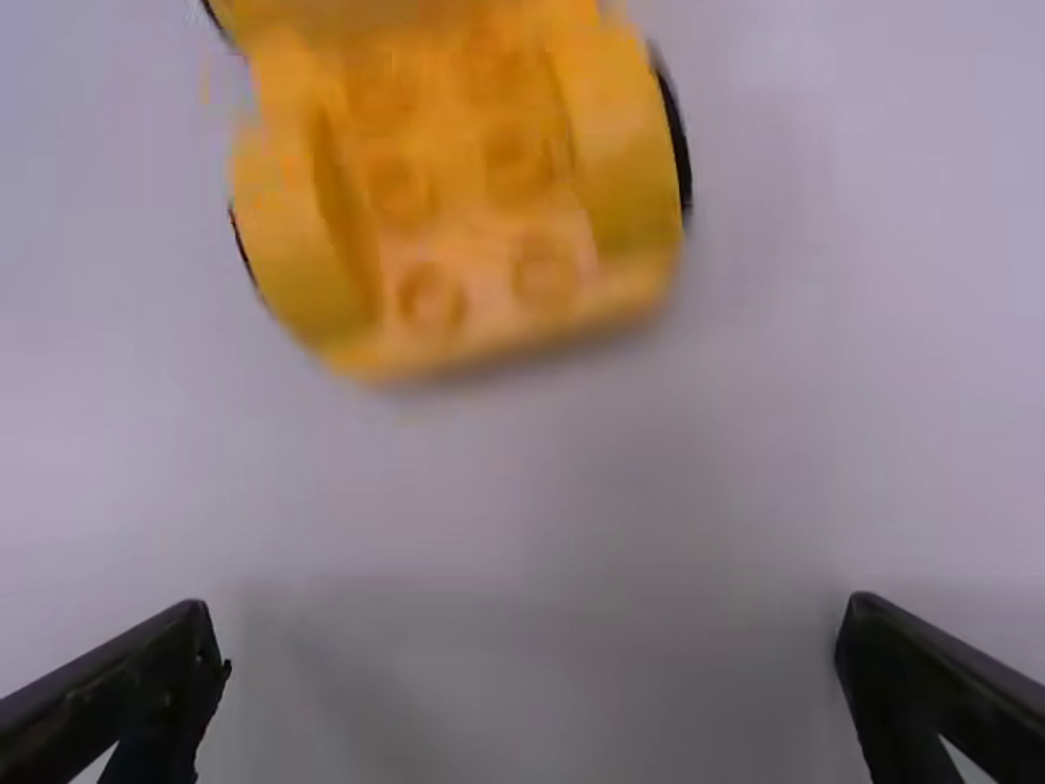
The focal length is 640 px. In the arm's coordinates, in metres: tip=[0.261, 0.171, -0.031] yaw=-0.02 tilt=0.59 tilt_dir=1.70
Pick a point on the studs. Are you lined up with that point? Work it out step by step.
Studs: pixel (542, 271)
Going straight down, the gripper lands at: (535, 620)
Gap right in the image ≈ 0.004 m
Gap up in the image ≈ 0.051 m
Image right, in the arm's axes = (cos(yaw), sin(yaw)) = (cos(-0.02), sin(-0.02)) = (1.000, -0.020)
Image up, in the arm's axes = (-sin(yaw), cos(yaw)) = (0.020, 1.000)
Move = gap right × image right + gap up × image up = 0.004 × (1.000, -0.020) + 0.051 × (0.020, 1.000) = (0.005, 0.051) m
New position = tip + move = (0.261, 0.171) + (0.005, 0.051) = (0.266, 0.222) m
Length of the move = √(0.005² + 0.051²) = 0.051 m
Lined up (within 0.02 m)? 0.051 ≥ 0.02, so no
